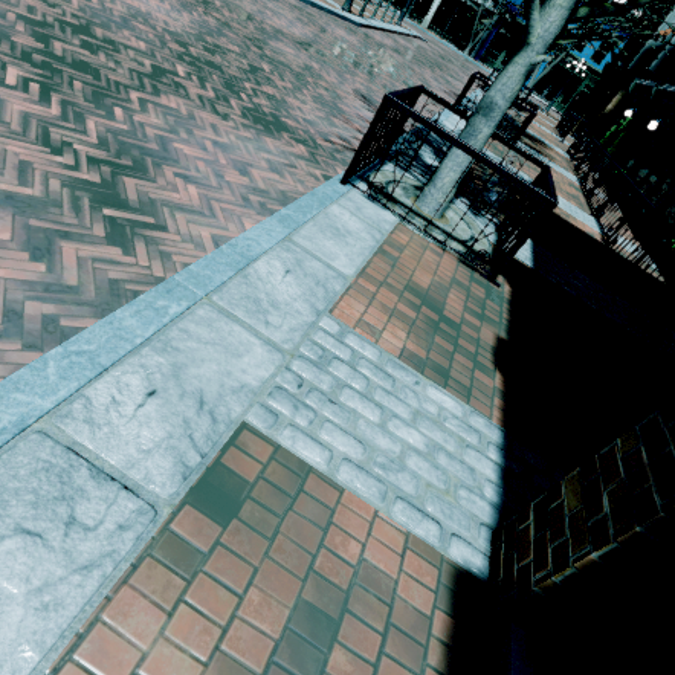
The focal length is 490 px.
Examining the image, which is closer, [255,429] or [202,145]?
[255,429]

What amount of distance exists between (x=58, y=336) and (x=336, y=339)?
166cm

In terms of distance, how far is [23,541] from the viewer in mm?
1629

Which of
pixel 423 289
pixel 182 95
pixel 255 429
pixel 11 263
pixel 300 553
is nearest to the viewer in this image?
pixel 300 553

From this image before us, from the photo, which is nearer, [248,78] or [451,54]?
[248,78]

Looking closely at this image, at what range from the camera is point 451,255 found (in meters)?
5.55

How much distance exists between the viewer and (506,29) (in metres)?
41.5

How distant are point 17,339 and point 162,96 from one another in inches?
157

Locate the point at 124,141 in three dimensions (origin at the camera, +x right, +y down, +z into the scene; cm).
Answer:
(-186, -171, 421)

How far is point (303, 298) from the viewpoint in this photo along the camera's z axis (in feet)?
11.5

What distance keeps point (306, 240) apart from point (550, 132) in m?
24.1

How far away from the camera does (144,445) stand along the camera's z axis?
2092mm

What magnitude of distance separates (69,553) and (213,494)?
59 centimetres

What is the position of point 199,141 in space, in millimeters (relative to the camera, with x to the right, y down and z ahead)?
(-1409, -1994, 4930)

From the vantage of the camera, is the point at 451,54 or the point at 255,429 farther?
the point at 451,54

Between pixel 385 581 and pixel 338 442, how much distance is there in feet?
2.37

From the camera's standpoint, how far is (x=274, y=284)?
3442mm

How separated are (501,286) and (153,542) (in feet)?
15.6

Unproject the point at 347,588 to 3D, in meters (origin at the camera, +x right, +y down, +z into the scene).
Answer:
(0.04, 1.08, 2.10)

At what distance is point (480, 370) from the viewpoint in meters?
4.00

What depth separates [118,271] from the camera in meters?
3.01

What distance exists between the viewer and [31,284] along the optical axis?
2611mm

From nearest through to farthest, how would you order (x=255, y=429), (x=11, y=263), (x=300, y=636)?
(x=300, y=636) < (x=255, y=429) < (x=11, y=263)
